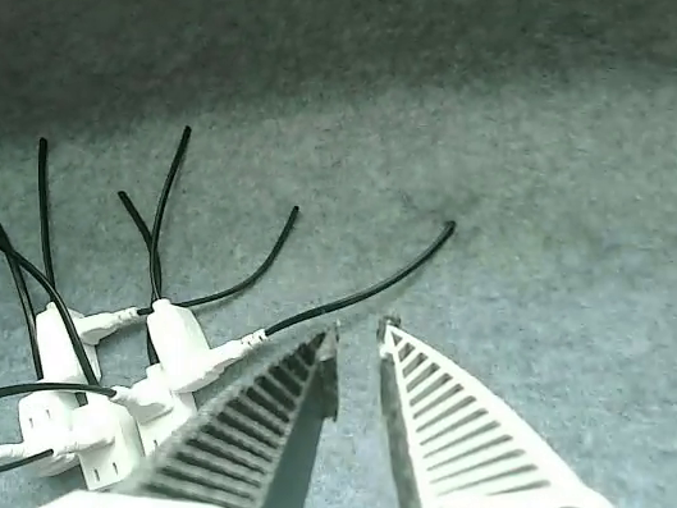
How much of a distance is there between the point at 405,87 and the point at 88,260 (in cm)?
23.7

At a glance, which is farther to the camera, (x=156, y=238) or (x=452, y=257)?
(x=156, y=238)

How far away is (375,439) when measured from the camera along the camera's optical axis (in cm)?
31.7

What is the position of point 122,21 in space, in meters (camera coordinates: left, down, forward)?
(0.161, -0.173, 0.435)

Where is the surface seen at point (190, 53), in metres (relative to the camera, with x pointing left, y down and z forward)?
(0.105, -0.143, 0.414)

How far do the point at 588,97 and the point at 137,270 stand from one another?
30.0 centimetres

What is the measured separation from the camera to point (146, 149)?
40.2 cm

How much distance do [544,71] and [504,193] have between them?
3.27 inches

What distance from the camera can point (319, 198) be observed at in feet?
1.19

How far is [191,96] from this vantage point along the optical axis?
0.40 metres

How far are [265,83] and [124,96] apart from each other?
0.11 metres

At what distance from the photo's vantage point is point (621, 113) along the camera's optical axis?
33.3 centimetres

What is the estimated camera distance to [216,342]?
0.35 metres

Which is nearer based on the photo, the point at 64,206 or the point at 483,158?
the point at 483,158

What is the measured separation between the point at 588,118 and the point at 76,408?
1.141ft

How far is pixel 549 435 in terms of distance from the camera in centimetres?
29.8

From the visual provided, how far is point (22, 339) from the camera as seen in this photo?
38.6 cm

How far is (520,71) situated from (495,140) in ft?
0.16

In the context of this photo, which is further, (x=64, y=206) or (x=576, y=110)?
(x=64, y=206)

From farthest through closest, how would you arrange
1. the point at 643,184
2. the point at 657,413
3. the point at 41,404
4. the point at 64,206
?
1. the point at 64,206
2. the point at 41,404
3. the point at 643,184
4. the point at 657,413

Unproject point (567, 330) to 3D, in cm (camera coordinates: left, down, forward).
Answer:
(-12.4, 4.2, 30.9)

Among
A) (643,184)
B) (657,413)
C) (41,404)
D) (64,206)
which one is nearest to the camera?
(657,413)

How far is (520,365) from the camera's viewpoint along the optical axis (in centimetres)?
31.0
